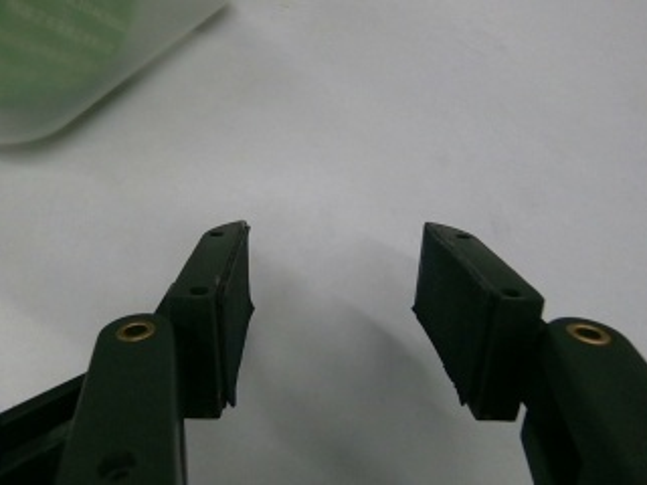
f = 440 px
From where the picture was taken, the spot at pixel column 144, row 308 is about 110mm away.
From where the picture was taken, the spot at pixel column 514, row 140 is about 175mm away.
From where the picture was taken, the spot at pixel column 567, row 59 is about 217mm away.
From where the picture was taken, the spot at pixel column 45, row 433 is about 59mm away.
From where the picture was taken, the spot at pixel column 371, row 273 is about 128mm away.
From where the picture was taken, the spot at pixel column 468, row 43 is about 210mm away.
